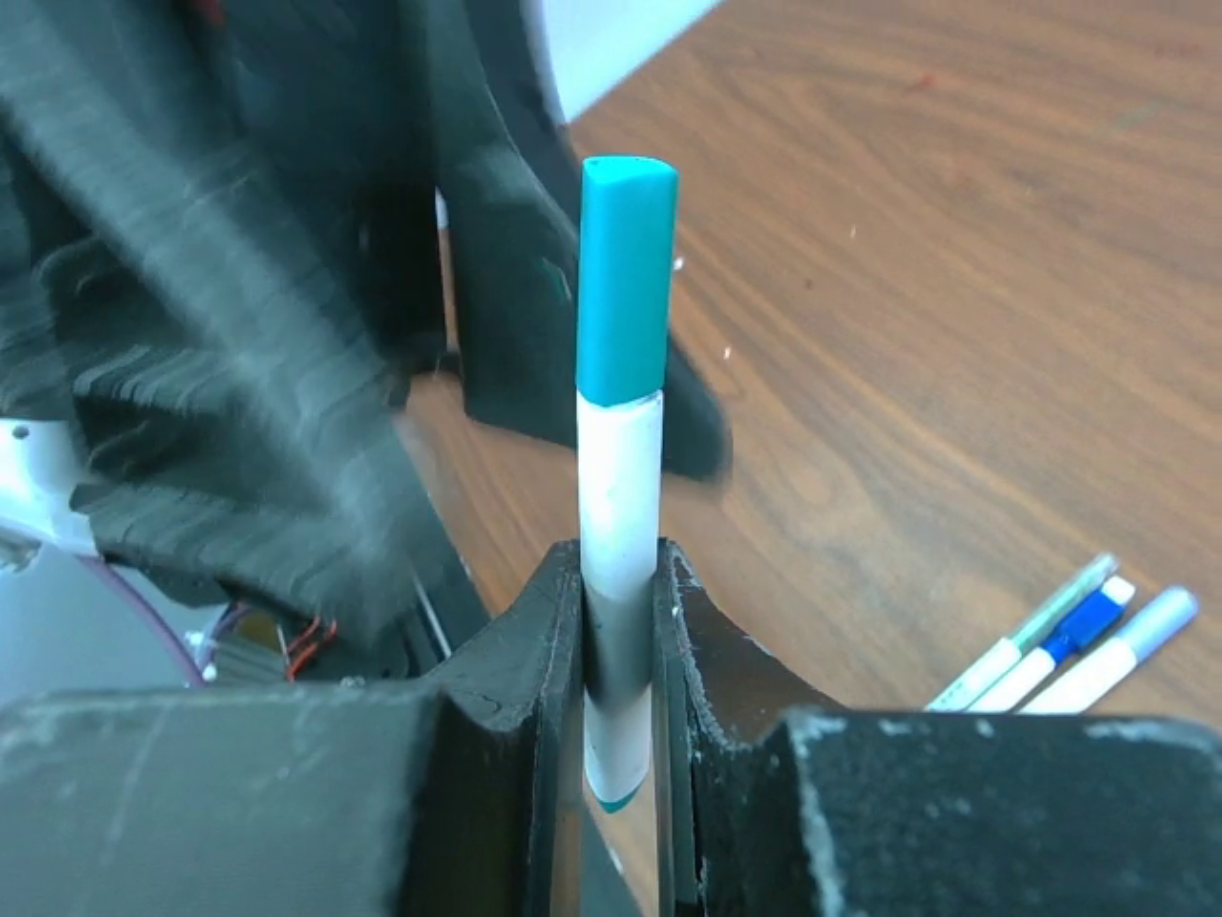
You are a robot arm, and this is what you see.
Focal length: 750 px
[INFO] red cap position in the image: Not in the image
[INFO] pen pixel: [621, 478]
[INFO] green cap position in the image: [627, 277]
